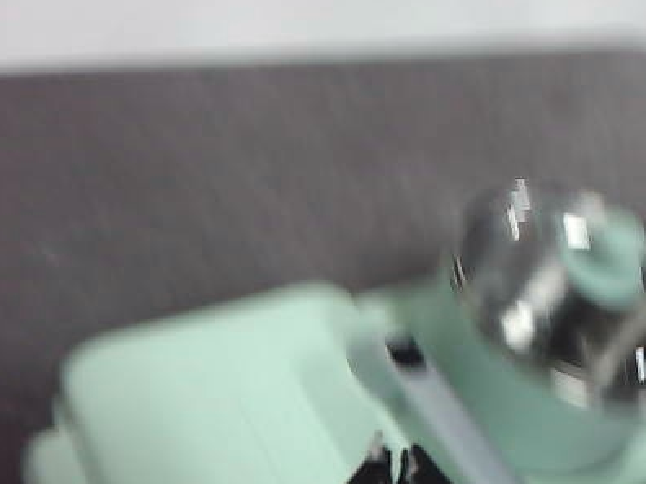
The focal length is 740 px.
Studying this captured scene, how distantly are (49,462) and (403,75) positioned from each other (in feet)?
1.988

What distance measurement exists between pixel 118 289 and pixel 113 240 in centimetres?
4.9

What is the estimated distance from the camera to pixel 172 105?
700 millimetres

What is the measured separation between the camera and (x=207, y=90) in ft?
2.394

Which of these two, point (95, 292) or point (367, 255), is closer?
point (95, 292)

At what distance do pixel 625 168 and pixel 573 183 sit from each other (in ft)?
0.285

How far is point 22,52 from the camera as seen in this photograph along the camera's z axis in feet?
2.225

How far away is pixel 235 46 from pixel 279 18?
0.052 meters

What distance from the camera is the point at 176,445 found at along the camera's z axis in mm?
352

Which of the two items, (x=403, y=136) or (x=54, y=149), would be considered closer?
(x=54, y=149)

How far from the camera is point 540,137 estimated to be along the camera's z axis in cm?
80.1

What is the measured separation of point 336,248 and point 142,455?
288mm

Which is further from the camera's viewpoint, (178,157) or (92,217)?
(178,157)

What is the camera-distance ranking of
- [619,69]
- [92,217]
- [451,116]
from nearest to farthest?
[92,217] → [451,116] → [619,69]

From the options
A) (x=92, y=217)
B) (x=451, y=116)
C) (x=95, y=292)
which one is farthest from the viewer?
(x=451, y=116)

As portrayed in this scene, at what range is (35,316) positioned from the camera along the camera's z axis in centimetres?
49.8

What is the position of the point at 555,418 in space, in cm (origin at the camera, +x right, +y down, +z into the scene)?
(11.4, 8.6, 35.0)

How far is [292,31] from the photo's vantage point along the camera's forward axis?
30.87 inches

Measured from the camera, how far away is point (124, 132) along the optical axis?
65.6 centimetres

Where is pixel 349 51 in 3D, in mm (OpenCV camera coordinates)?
(31, -209, 834)

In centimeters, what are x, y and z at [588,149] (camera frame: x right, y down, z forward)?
(29.3, -10.4, 80.7)

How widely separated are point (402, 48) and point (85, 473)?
0.647 metres

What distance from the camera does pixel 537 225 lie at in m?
0.443
